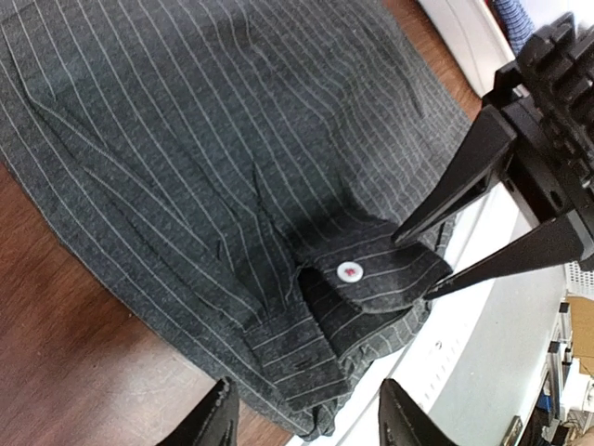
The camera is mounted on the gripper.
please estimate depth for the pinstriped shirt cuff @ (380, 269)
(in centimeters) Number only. 14.5
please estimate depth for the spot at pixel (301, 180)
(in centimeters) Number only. 18.4
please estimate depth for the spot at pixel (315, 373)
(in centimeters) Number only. 15.2
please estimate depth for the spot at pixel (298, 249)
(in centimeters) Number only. 17.9
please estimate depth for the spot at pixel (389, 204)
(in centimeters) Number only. 23.4
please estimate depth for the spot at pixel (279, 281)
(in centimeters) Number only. 17.5
